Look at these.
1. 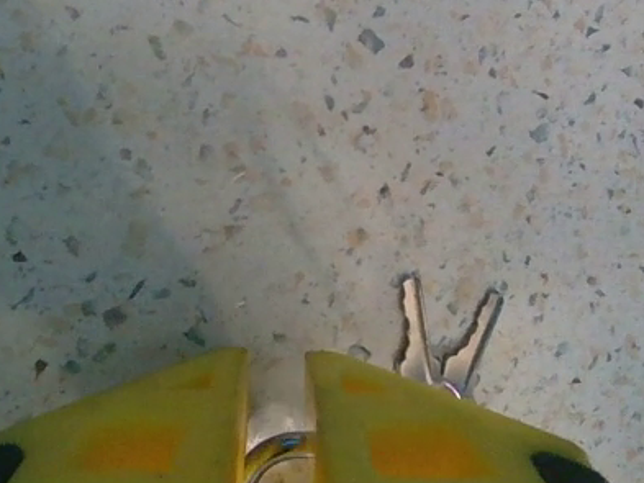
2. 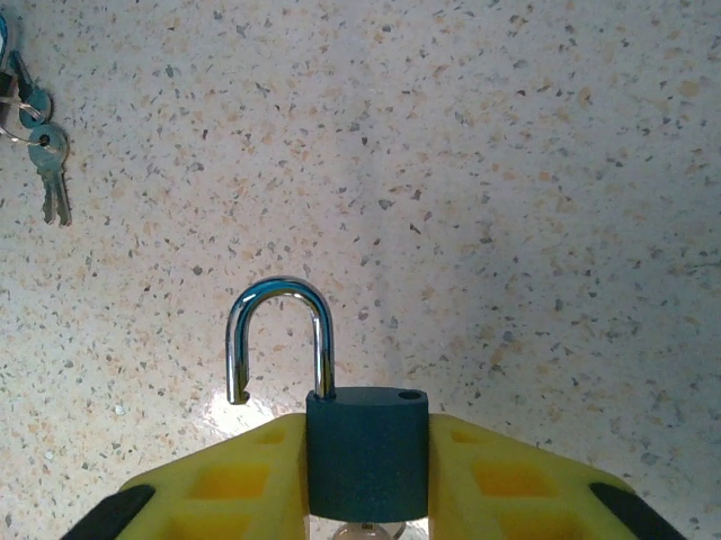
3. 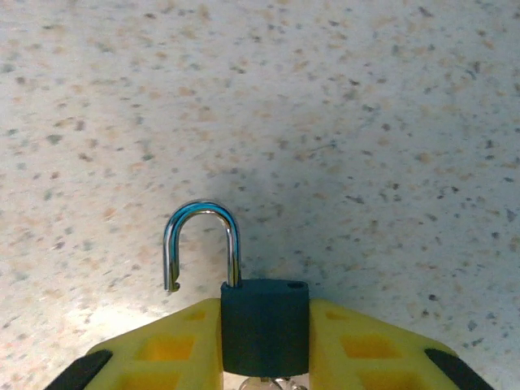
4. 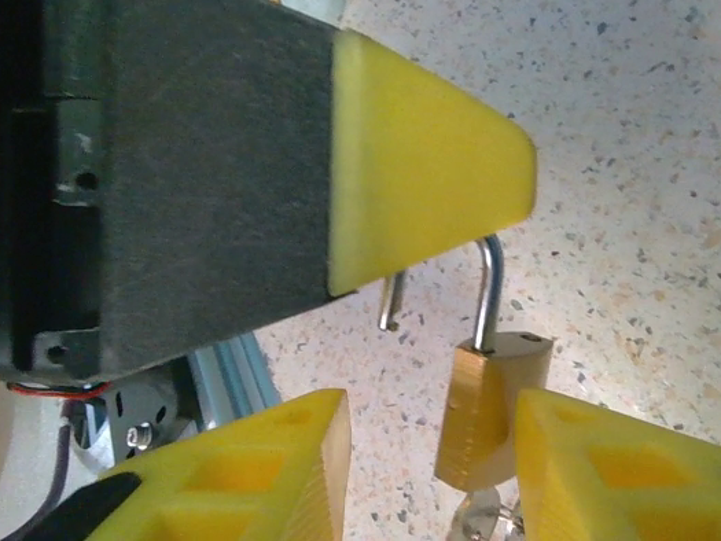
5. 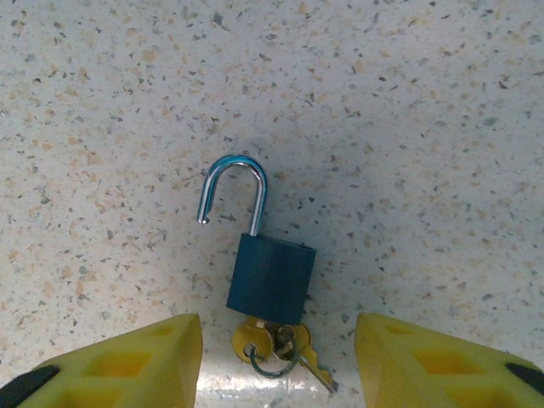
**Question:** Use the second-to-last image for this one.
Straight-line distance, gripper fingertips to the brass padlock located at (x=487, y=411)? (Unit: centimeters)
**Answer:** 1.2

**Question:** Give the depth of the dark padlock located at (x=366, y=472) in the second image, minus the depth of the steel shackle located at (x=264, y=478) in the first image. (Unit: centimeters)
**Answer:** -2.2

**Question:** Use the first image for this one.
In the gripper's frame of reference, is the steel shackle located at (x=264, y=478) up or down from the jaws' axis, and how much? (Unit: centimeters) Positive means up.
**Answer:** -2.1

